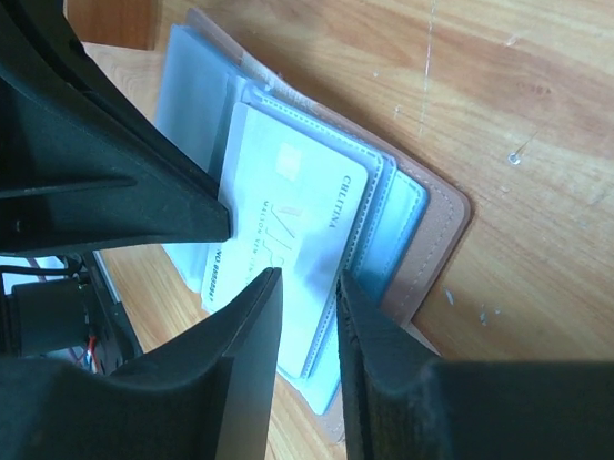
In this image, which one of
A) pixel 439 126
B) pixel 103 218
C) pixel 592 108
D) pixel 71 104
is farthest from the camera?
pixel 103 218

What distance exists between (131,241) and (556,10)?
146 millimetres

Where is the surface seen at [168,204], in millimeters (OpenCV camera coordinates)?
(-48, -9, 168)

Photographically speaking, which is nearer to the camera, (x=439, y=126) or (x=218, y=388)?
(x=218, y=388)

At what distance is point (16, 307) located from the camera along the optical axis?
395 millimetres

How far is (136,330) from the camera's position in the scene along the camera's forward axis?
0.37 m

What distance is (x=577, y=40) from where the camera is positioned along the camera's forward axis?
94 millimetres

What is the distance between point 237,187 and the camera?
17.2cm

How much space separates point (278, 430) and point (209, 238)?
92mm

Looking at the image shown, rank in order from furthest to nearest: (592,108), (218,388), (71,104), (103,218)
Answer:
(103,218) → (71,104) → (592,108) → (218,388)

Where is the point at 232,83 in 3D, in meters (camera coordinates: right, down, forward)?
(-0.027, -0.053, 0.172)

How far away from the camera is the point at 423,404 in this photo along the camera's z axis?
36 millimetres

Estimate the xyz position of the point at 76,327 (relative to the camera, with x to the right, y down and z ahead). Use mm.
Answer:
(-197, 83, 417)

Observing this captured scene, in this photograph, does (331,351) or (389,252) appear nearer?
(389,252)

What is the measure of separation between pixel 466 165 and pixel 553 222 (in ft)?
0.09

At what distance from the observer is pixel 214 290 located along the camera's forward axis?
7.70 inches

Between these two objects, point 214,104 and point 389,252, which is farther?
point 214,104

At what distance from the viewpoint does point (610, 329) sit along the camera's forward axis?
0.309 ft

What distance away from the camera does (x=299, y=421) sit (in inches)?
7.60

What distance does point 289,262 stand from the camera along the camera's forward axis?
163mm

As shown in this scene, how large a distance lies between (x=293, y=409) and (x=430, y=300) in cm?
9.2

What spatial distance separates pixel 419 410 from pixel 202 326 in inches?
2.65

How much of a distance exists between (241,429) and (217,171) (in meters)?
0.12
